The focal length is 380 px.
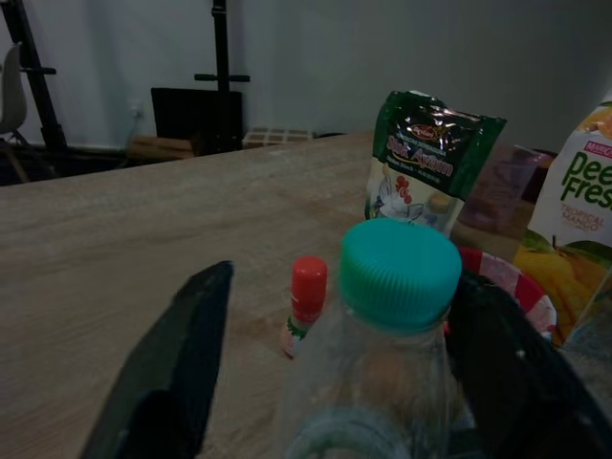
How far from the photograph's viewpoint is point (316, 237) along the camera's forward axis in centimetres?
51.7

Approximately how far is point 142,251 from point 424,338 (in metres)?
0.442

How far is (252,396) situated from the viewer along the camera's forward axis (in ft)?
1.028

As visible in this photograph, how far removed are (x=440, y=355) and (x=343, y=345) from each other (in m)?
0.023

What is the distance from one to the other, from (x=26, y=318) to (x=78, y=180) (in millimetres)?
314

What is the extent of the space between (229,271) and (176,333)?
36 millimetres

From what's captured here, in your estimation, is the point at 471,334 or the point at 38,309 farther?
the point at 38,309

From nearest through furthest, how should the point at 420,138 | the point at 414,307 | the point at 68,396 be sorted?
the point at 414,307
the point at 68,396
the point at 420,138

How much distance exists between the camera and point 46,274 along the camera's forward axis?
0.421m

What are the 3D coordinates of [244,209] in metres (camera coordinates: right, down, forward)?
(-0.089, -0.032, 0.568)

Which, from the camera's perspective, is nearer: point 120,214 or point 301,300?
point 301,300

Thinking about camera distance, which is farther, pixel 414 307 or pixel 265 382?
pixel 265 382

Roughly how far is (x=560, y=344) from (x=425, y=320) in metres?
0.370

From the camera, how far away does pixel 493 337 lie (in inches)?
3.13

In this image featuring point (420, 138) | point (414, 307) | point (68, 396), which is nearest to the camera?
point (414, 307)

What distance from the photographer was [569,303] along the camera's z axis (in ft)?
1.152

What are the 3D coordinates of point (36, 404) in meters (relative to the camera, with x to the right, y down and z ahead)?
(-0.207, 0.134, 0.296)

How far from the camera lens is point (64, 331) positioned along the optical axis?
1.173ft

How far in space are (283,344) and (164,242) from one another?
225 millimetres

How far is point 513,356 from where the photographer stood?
0.236ft

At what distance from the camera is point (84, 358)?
0.334m

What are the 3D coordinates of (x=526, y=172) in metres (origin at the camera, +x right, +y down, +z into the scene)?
(0.314, -0.084, 0.543)

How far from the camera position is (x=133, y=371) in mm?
67
